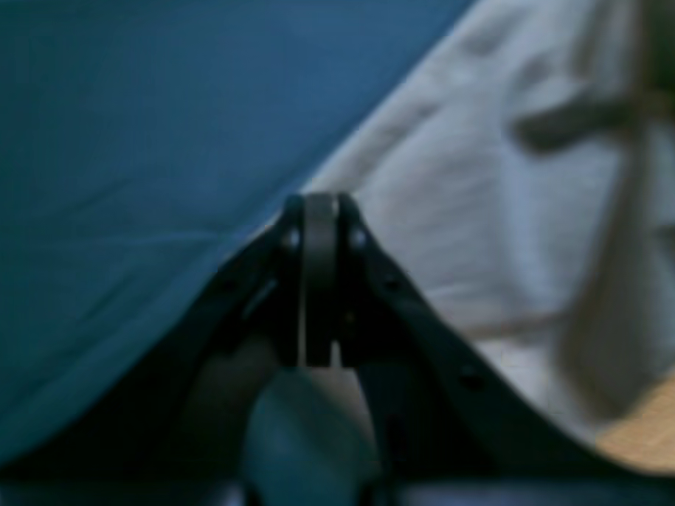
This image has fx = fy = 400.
<question>Let me know whether point (84, 327) is farther from the camera than 110 millimetres. (yes/no)</question>
<answer>Yes.</answer>
<question>Point (497, 154) — depth? Roughly is fine. Don't use digits.</question>
<answer>One hundred seventy-three millimetres.</answer>
<question>Checking: how far is point (155, 363) from my camera right now? Roughly is fine. Don't use digits.</question>
<answer>Sixty-three millimetres.</answer>
<question>How far from the camera would you say point (209, 52) is? Roughly is fine. Don't use digits.</question>
<answer>One hundred eighty-seven millimetres.</answer>
